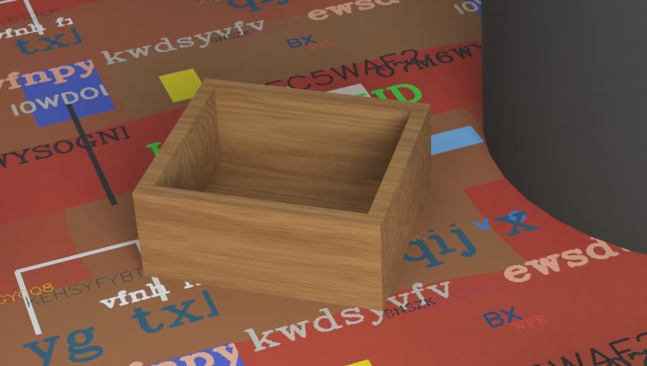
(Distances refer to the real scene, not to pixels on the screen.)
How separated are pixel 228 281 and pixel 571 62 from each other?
0.488 ft

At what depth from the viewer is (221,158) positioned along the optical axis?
655 mm

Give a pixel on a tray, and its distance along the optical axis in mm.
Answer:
[288,168], 649 mm

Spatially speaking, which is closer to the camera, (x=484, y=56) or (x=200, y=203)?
(x=200, y=203)

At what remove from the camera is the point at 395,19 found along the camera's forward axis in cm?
75.1

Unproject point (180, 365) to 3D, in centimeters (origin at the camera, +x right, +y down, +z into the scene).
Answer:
(-5.0, 6.4, 56.0)

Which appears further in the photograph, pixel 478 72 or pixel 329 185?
pixel 478 72

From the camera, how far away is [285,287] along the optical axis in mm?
585

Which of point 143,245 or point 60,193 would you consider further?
point 60,193

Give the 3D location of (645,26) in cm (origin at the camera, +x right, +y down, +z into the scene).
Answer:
(11.0, -5.3, 54.3)

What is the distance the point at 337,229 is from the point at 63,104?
190mm

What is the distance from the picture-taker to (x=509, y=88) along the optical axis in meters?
0.615

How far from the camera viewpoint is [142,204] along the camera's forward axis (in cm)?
58.1

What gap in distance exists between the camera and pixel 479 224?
0.619 m

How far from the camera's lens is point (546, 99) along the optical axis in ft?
1.945

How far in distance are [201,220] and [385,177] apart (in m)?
0.069

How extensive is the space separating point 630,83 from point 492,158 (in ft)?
0.345

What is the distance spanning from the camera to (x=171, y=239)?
58.7 cm
